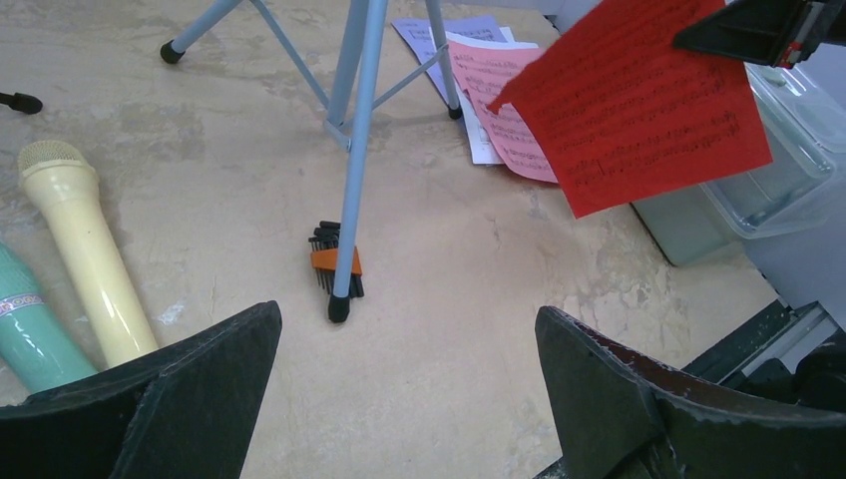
In pixel coordinates where y counts downward from the top row, which of the yellow microphone at (60,180) or the red page has the larger y value? The yellow microphone
If I drag the red page straight away from the yellow microphone at (60,180), which way does it move in the image, right or left? Right
From the camera's view, to catch the red page before it topples sideways into the mint-green microphone at (48,363), put the support on its left or right side? Left
Should an alarm that triggers when the mint-green microphone at (48,363) is left of the gripper in the camera view stay silent? No
Turn the image a quarter turn anticlockwise: which of the mint-green microphone at (48,363) or the red page is then nearer the right-hand edge? The mint-green microphone
If the gripper's lateral error is its position minus the yellow microphone at (60,180)'s, with leftward positive in the camera view, is that error positive or negative? Negative
